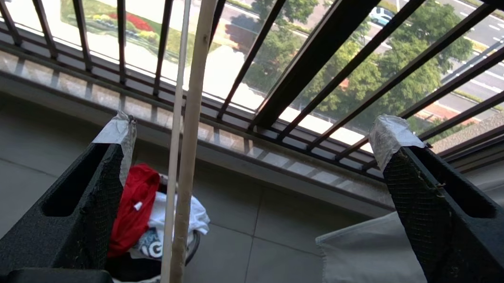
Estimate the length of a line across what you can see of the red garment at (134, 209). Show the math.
Real size: about 26.8 cm
Edge pixels: (123, 253), (146, 164)
Size in pixels = sqrt((146 - 123)^2 + (253 - 164)^2) = 92 px
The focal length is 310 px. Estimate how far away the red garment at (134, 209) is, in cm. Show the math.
Distance = focal length * real size / size in pixels = 310 * 26.8 / 92 = 90.3 cm
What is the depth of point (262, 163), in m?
1.194
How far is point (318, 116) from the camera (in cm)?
110.7
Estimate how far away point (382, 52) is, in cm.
77.6
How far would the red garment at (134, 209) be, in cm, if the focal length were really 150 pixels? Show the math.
Distance = focal length * real size / size in pixels = 150 * 26.8 / 92 = 43.7 cm
